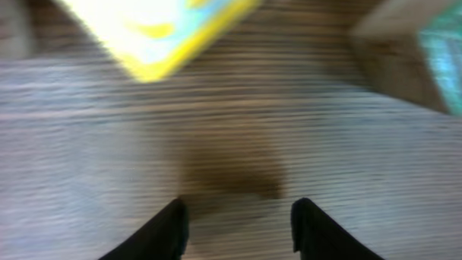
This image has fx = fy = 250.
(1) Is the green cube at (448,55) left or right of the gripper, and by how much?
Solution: 54 millimeters right
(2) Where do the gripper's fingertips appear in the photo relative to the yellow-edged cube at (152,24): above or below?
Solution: below
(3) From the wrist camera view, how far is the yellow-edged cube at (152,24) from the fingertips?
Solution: 73 millimeters
